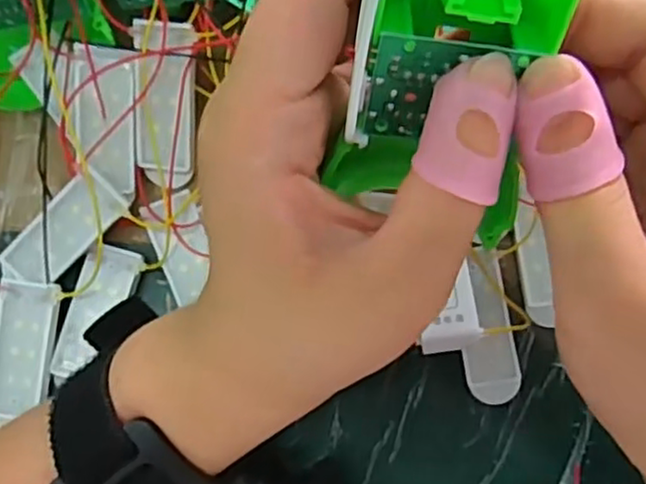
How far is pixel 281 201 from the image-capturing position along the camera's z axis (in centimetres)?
14.7

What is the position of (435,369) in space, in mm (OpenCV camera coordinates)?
(44, 49, 255)

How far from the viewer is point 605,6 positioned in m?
0.146

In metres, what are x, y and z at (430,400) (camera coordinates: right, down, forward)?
(0.042, 0.061, 0.253)

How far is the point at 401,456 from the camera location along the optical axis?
0.823ft

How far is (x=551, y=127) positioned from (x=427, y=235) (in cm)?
3.4

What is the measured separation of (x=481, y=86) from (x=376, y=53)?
23mm

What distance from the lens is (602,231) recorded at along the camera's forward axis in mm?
135

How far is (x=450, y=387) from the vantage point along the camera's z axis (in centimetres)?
25.3

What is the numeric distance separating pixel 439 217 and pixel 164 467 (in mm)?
100

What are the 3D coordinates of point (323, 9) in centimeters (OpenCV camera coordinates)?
(0.1, -4.6, 14.2)

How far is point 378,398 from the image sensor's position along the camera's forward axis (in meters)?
0.255

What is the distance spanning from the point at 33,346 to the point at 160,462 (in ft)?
0.344

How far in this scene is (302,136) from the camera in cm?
14.8

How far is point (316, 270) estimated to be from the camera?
150mm

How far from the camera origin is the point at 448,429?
0.251 meters
